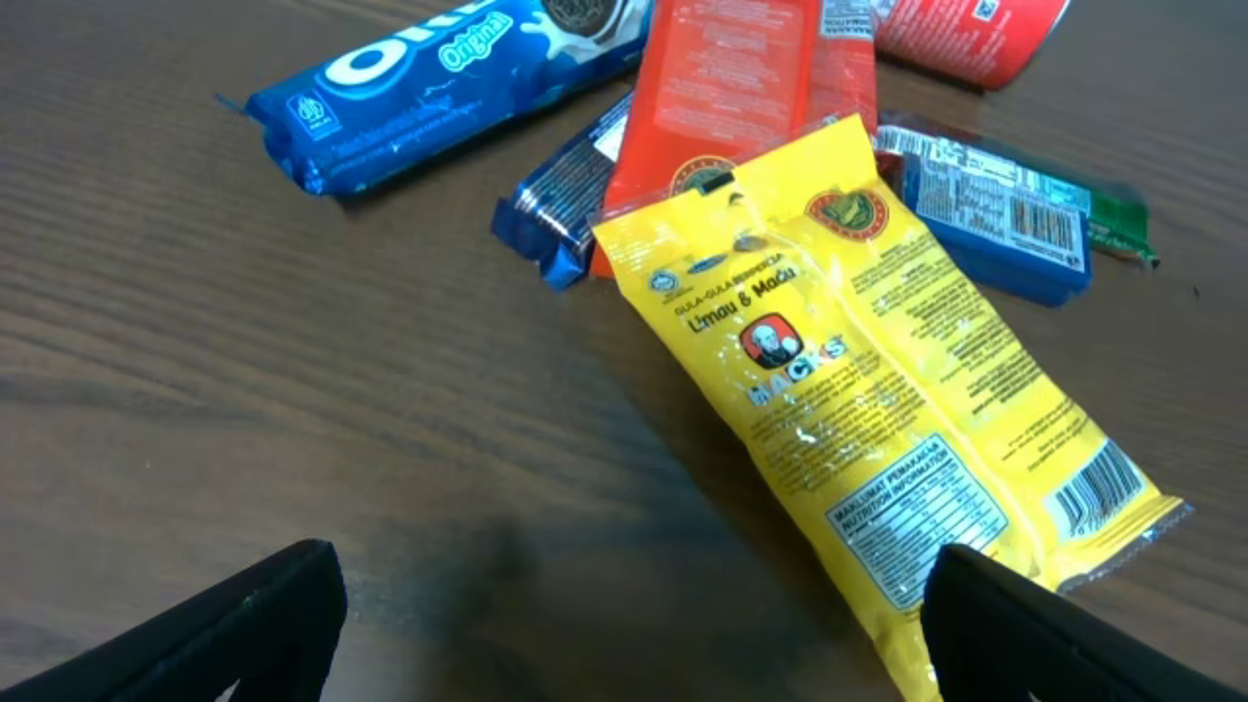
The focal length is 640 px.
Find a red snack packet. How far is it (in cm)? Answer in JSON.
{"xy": [755, 65], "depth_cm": 23.0}
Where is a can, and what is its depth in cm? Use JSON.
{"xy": [972, 39], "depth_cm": 27.6}
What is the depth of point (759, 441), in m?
0.180
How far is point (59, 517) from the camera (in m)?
0.165
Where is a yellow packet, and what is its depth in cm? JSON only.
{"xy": [925, 447], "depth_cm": 17.7}
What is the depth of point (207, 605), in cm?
7.1
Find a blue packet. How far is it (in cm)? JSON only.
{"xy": [552, 205], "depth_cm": 21.6}
